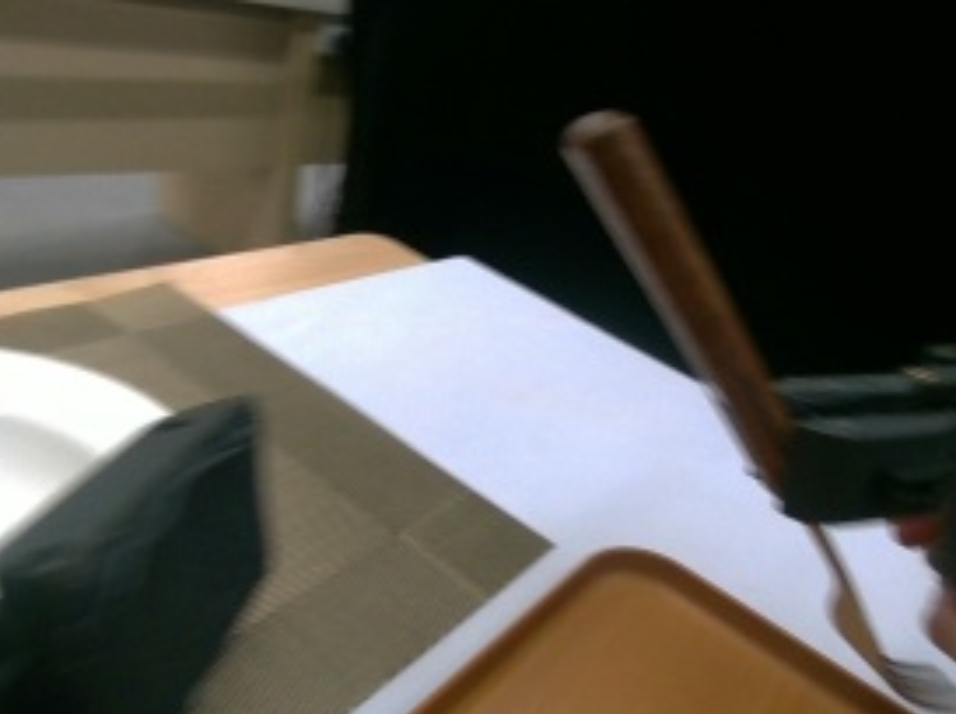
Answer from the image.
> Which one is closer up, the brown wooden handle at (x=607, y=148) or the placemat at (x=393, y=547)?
The brown wooden handle.
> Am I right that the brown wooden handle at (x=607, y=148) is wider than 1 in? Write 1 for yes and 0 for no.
0
